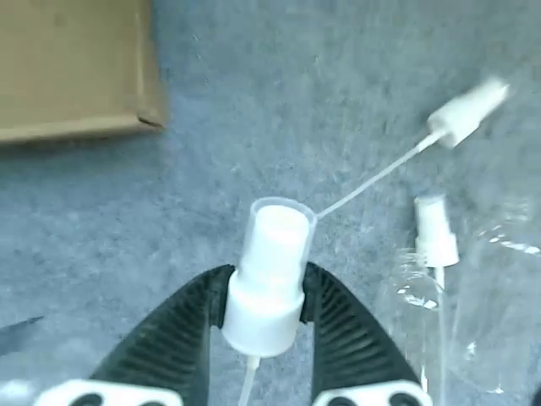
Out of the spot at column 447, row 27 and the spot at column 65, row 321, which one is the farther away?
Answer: the spot at column 65, row 321
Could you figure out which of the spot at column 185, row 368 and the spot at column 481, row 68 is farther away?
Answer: the spot at column 481, row 68
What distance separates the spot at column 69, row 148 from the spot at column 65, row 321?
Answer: approx. 0.114 meters
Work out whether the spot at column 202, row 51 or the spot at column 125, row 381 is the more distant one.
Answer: the spot at column 202, row 51
